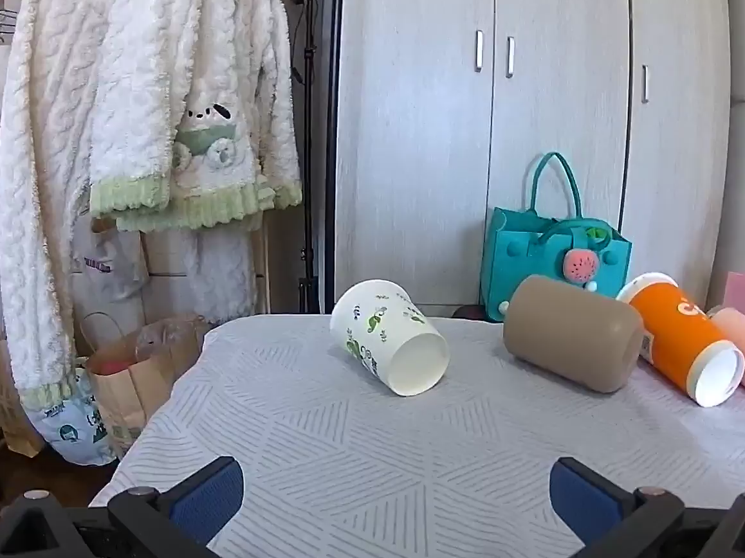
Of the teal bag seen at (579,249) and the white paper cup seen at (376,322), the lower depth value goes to the white paper cup.
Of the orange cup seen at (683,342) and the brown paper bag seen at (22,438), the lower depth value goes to the orange cup.
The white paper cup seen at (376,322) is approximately 2 inches in width.
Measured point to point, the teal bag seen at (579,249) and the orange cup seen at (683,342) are 21 inches apart.
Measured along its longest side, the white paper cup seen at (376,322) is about 4 inches.
